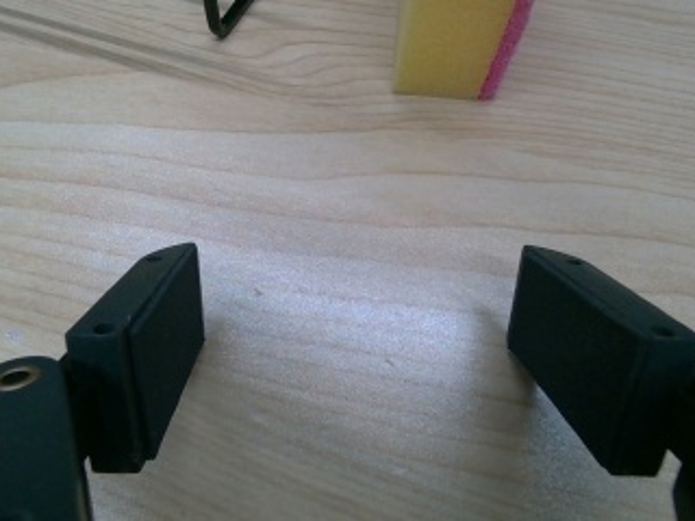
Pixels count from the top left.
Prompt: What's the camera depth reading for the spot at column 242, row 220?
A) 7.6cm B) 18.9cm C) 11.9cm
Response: C) 11.9cm

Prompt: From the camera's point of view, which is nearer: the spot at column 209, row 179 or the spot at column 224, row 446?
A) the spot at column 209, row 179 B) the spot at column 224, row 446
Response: B) the spot at column 224, row 446

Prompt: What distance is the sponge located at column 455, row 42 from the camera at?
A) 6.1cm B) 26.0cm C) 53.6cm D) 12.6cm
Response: D) 12.6cm

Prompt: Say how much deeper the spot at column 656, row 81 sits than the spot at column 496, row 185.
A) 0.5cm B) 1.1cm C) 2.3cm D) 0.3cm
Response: C) 2.3cm

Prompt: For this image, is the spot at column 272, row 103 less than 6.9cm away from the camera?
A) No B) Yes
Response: A) No

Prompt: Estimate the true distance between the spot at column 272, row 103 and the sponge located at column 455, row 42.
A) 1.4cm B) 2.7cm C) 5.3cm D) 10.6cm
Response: C) 5.3cm

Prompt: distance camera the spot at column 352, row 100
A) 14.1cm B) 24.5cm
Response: A) 14.1cm

